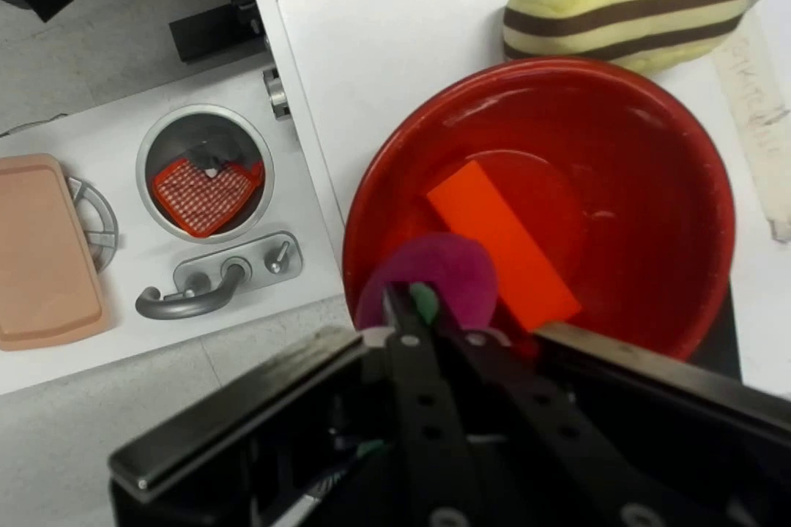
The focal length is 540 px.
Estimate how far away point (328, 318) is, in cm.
112.4
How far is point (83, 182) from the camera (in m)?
0.63
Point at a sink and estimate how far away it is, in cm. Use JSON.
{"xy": [169, 143], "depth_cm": 63.9}
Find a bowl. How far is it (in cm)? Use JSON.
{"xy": [651, 233], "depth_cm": 23.7}
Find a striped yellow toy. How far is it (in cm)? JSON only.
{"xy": [614, 30], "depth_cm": 20.3}
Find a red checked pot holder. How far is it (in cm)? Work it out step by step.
Location: (205, 194)
Endpoints: (153, 195), (247, 201)
Span in pixels = sqrt((247 - 153)**2 + (201 - 195)**2) = 94 px
Real span ~ 11.1 cm
Depth = focal length * real span / span in pixels = 540 * 11.1 / 94 = 63.8 cm
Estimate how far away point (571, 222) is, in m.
0.26
